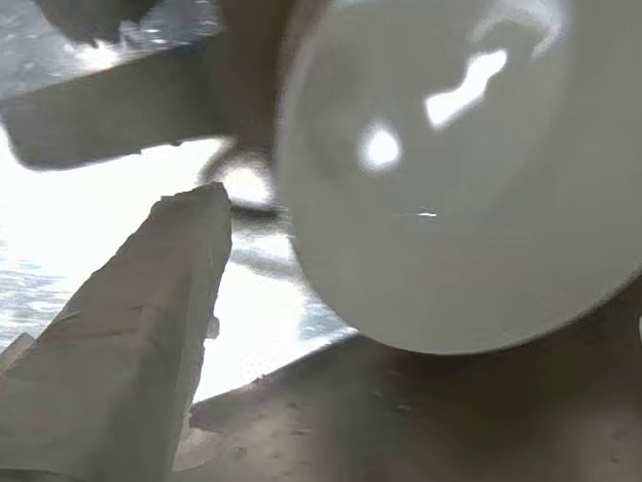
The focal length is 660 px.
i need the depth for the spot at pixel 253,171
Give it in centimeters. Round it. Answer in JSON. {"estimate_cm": 19}
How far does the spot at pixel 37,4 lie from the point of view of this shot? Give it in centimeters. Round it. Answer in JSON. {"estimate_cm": 15}
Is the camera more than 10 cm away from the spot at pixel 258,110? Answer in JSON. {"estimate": true}
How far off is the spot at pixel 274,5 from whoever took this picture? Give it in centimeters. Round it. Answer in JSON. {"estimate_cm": 17}
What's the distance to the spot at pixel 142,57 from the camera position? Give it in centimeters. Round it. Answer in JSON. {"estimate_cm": 17}
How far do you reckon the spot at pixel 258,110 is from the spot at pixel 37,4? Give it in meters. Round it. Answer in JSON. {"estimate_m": 0.05}
